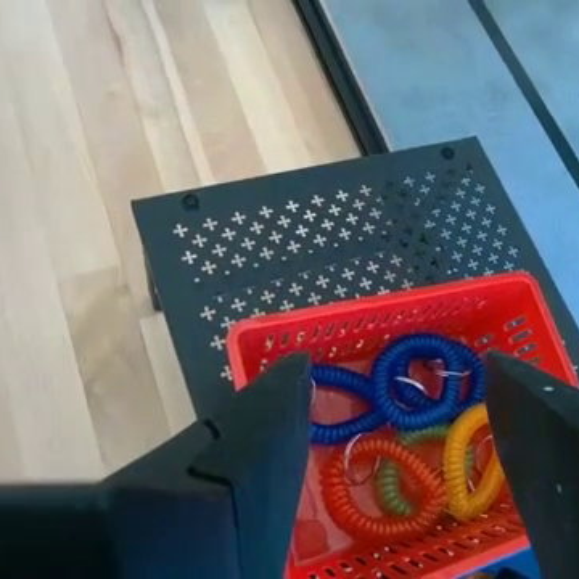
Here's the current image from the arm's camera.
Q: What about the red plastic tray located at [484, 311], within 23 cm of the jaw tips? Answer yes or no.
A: Yes
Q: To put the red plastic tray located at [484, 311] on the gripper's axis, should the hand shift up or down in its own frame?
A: Down
